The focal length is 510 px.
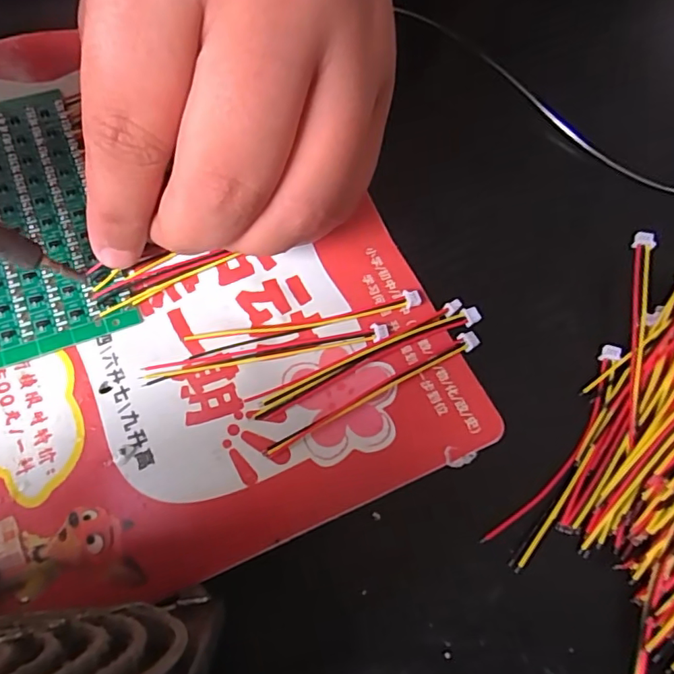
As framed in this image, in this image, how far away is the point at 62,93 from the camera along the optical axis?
0.569 ft

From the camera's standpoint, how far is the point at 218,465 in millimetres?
132

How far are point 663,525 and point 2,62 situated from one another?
0.253 m

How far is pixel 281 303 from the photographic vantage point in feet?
0.522

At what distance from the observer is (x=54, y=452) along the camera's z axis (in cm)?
13.0

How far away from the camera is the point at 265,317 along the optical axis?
156 millimetres

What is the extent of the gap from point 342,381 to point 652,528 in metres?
0.088

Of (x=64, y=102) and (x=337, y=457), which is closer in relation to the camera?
(x=337, y=457)

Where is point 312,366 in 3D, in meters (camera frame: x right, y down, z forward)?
(-0.008, 0.009, 0.153)

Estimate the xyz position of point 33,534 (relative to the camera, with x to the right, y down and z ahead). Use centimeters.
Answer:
(-8.0, 5.2, 12.3)

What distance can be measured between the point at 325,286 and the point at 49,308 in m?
0.085

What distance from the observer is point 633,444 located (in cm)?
15.2

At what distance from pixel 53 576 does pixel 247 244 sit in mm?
100

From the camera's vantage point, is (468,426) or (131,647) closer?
(131,647)

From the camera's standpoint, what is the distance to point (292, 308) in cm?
15.9

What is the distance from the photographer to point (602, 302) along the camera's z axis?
0.609 ft

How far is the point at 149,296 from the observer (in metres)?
0.153

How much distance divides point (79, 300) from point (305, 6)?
100 mm

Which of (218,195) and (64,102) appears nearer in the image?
(218,195)

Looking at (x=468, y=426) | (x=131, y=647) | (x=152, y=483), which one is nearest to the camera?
(x=131, y=647)

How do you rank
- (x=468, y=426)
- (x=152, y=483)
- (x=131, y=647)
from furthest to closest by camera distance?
1. (x=468, y=426)
2. (x=152, y=483)
3. (x=131, y=647)

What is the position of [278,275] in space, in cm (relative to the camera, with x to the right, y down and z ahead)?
(-1.9, -1.9, 16.3)
